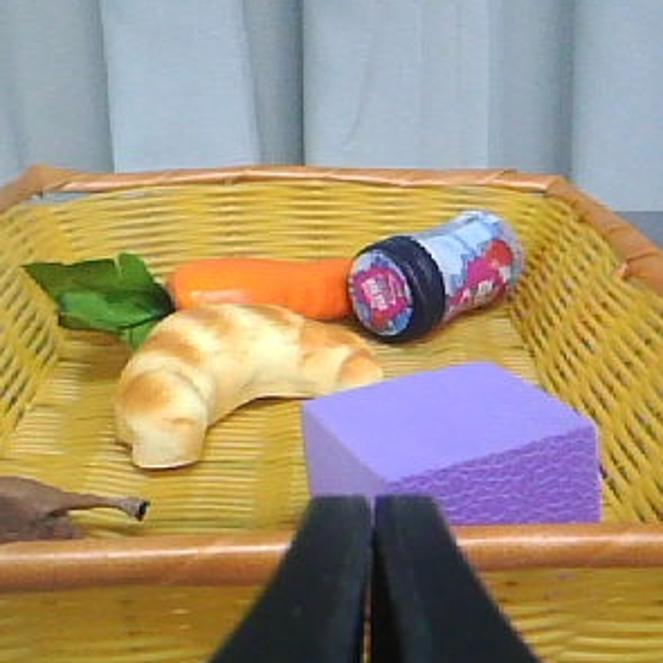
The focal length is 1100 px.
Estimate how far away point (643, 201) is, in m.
0.76
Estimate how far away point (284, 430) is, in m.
0.42
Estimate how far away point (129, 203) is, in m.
0.57
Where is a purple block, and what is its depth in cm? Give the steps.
Location: (470, 437)
Opposite edges: (307, 447), (597, 440)
Apparent size = √((597 − 307)² + (447 − 440)²) = 290 px
True size ≈ 7.8 cm
Distance from the camera = focal length × true size ÷ apparent size = 1100 × 7.8 ÷ 290 = 29.6 cm
